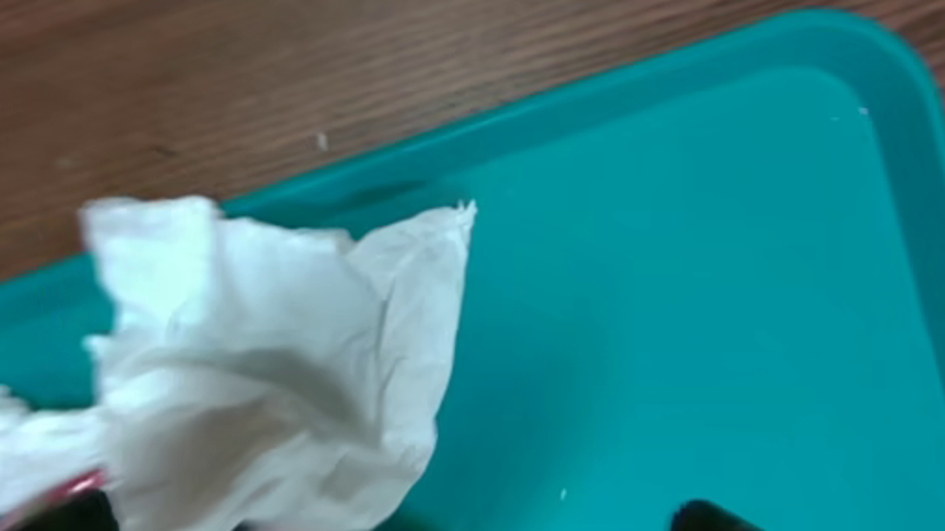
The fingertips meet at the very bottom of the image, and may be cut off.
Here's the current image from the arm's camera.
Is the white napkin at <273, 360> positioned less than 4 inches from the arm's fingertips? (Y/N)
N

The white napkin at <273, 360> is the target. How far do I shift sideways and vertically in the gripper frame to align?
1.8 inches left / 1.6 inches down

